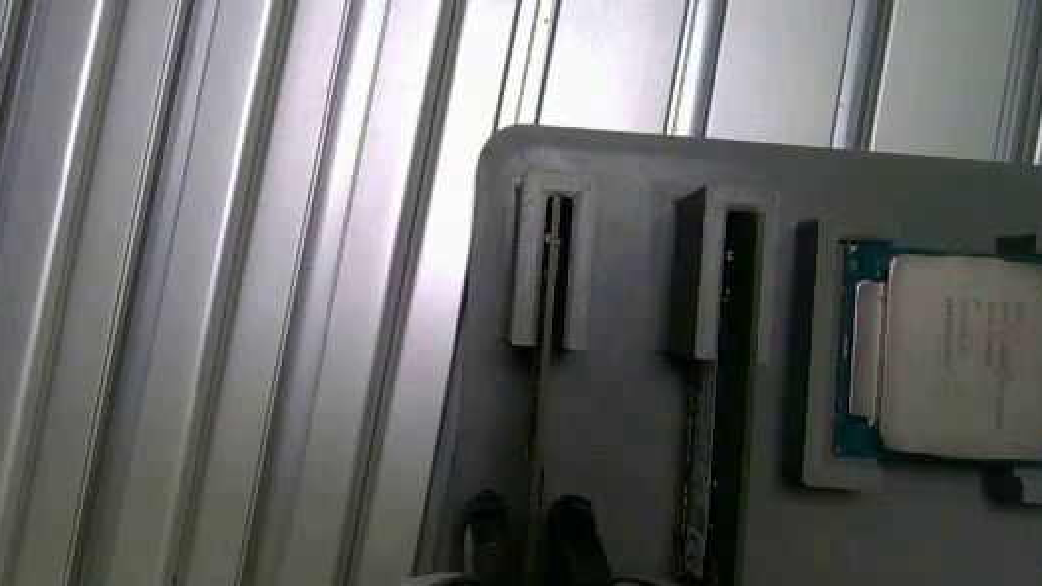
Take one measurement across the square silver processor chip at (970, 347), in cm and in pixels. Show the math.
Actual size ≈ 4.3 cm
Endpoints: (966, 457), (975, 258)
Size in pixels = √((975 − 966)² + (457 − 258)²) = 199 px
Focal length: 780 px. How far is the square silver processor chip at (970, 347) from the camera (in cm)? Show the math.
Depth = focal length × actual size / size in pixels = 780 × 4.3 / 199 = 16.9 cm
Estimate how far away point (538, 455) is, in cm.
16.5
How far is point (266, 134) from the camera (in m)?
0.186
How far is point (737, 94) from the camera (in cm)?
18.6
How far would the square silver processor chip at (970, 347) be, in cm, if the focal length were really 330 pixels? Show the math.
Depth = focal length × actual size / size in pixels = 330 × 4.3 / 199 = 7.1 cm
